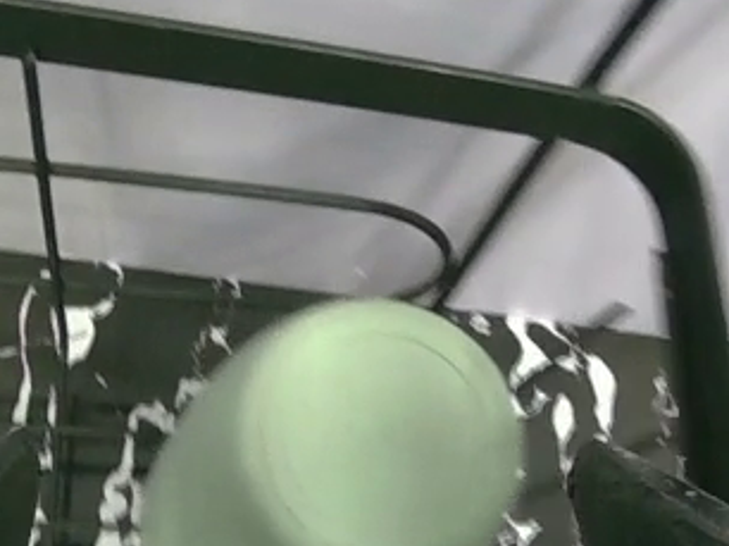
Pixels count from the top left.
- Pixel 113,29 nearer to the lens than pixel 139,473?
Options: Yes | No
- Yes
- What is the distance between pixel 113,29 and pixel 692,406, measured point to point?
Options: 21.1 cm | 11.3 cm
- 11.3 cm
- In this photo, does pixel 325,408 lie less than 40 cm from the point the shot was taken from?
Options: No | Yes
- Yes
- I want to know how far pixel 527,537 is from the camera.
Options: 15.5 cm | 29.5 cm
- 29.5 cm
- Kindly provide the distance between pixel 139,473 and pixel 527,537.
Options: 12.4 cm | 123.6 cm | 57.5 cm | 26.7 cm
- 12.4 cm
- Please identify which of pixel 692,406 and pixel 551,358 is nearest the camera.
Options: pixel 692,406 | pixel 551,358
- pixel 692,406
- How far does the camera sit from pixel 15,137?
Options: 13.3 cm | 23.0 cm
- 23.0 cm
